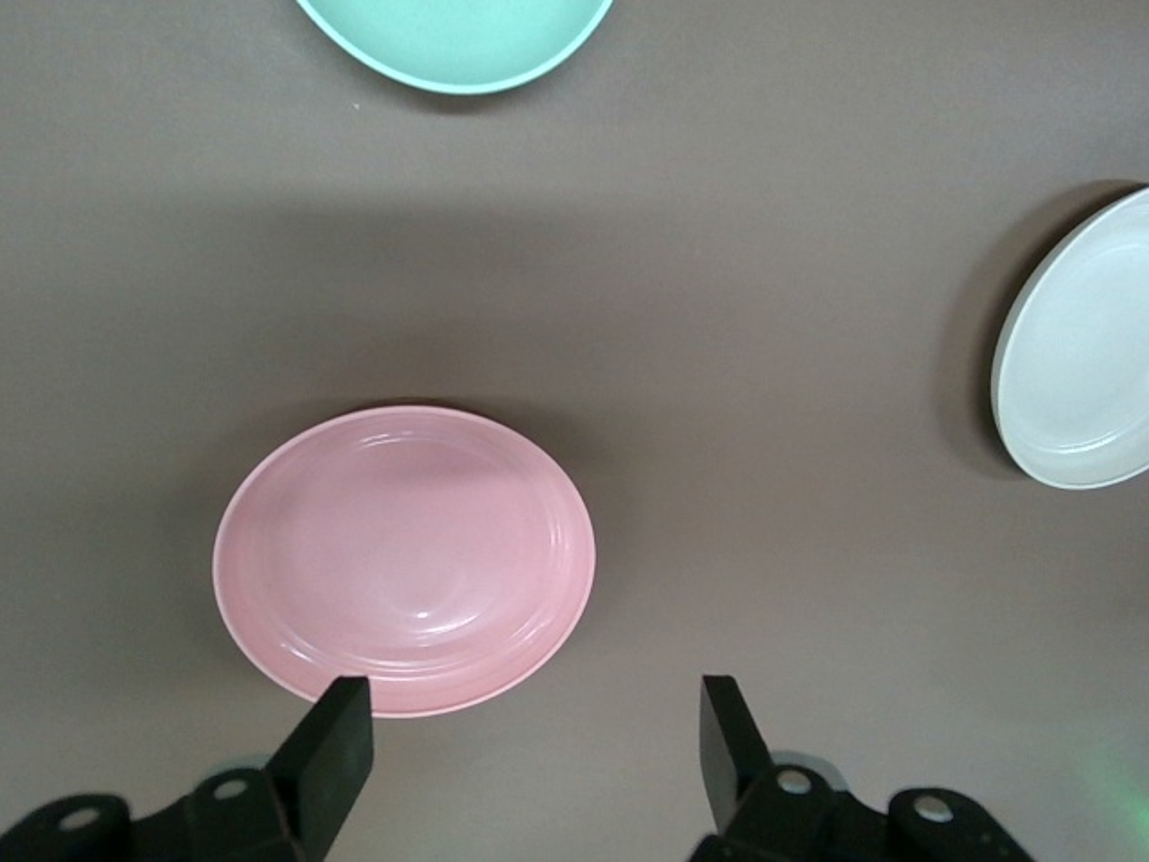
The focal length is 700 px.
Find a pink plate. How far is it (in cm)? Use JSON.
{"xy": [408, 546], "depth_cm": 39.2}
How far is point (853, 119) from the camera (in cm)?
35.5
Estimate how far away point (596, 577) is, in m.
0.434
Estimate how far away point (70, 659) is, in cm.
37.7
